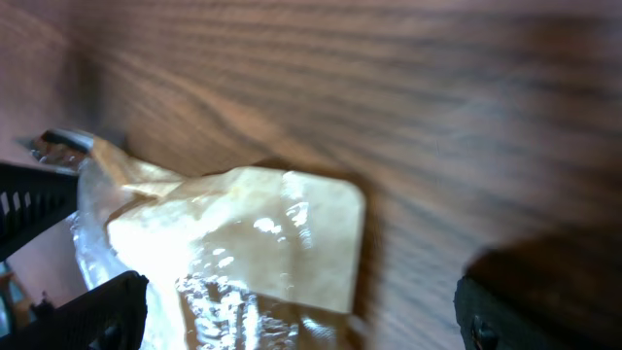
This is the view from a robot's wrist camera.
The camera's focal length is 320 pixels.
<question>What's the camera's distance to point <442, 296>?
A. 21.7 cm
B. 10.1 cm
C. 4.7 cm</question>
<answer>B</answer>
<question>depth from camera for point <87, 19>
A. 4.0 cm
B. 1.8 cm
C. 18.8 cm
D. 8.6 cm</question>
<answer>C</answer>
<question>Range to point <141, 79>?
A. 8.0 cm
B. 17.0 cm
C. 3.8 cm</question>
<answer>B</answer>
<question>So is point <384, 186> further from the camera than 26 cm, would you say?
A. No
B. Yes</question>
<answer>A</answer>
